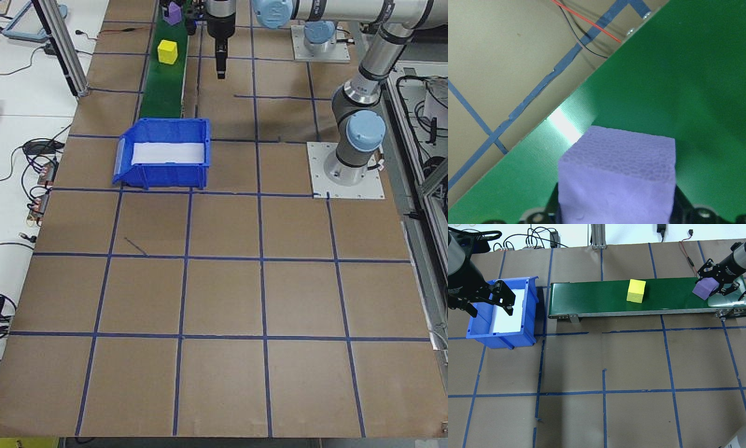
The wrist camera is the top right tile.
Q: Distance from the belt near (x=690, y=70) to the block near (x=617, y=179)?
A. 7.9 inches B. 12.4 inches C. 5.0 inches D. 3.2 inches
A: D.
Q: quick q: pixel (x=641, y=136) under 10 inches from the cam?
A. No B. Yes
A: B.
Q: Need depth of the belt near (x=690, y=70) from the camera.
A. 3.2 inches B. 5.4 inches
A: B.
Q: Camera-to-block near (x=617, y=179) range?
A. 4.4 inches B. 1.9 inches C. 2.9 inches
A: A.
